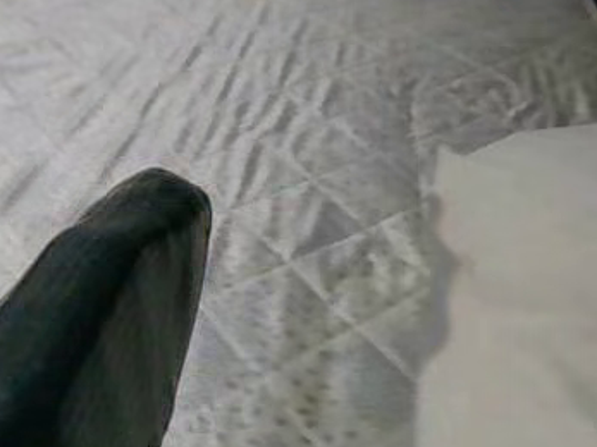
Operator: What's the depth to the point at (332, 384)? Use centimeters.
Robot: Roughly 57.0 cm.
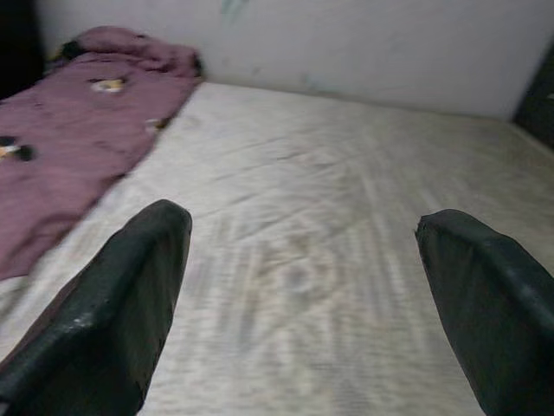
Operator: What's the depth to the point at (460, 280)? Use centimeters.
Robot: Roughly 8.1 cm.
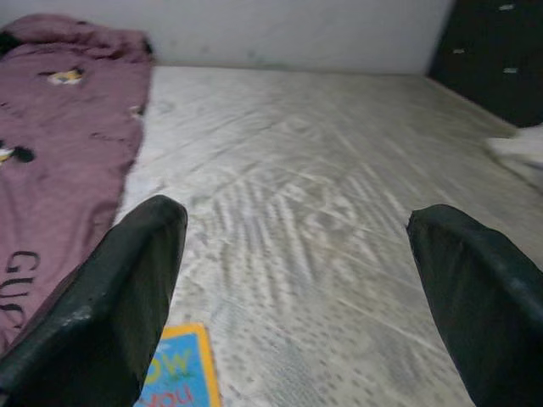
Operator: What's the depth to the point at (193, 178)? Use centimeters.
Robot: Roughly 77.9 cm.
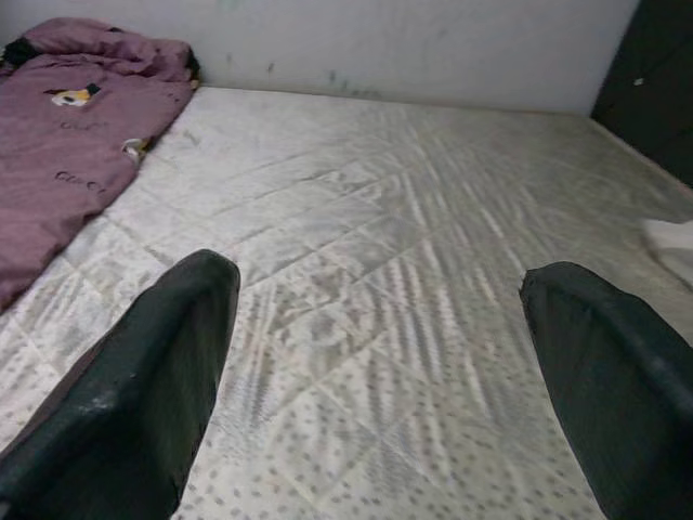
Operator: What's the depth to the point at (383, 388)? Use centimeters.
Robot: Roughly 53.5 cm.
